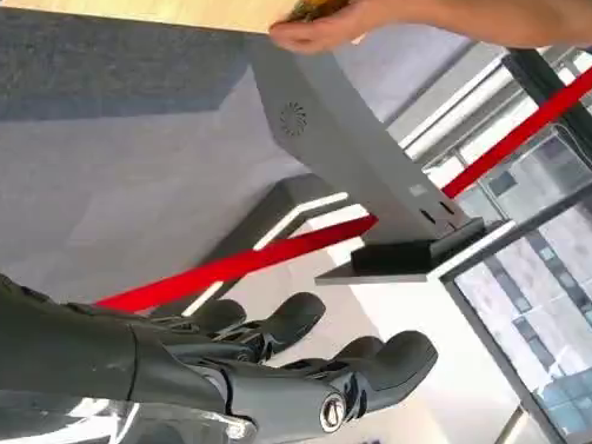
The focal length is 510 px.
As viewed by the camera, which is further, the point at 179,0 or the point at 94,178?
the point at 94,178

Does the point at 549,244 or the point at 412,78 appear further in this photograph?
the point at 549,244

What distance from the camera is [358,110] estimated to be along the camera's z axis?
1358mm

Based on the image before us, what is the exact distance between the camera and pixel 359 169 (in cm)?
125.7

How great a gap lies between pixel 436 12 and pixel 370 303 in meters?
2.92

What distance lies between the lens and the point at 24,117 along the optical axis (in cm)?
156.9

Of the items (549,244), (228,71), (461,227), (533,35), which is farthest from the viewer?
(549,244)

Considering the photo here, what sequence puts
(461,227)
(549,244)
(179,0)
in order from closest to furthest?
(179,0), (461,227), (549,244)

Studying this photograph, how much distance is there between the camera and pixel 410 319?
347.1 cm

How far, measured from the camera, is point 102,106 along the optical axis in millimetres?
1732

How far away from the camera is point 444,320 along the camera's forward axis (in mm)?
3684

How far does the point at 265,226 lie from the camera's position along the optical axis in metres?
3.58

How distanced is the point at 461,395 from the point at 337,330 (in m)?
0.91

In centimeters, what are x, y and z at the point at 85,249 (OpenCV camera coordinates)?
(-111.4, 14.2, 269.0)

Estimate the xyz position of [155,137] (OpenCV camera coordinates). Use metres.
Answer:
(-0.579, -0.352, 2.094)

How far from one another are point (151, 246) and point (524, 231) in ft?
9.01

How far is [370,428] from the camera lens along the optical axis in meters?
3.39

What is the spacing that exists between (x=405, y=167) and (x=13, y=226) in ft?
5.52

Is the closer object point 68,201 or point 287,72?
point 287,72

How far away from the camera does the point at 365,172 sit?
1.25m

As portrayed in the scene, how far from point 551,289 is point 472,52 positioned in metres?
2.00

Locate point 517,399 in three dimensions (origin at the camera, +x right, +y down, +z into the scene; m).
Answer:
(1.587, 1.274, 3.679)

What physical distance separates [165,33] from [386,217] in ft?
2.99
